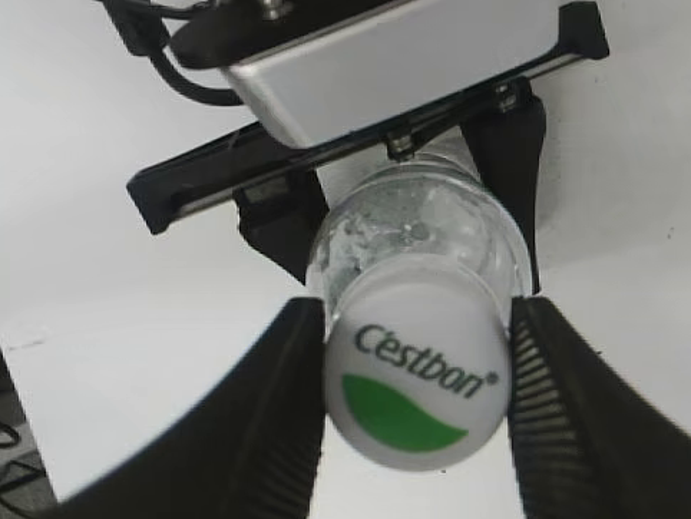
Measured from the fingertips, the cap near (412, 380) is 1.5 cm away.
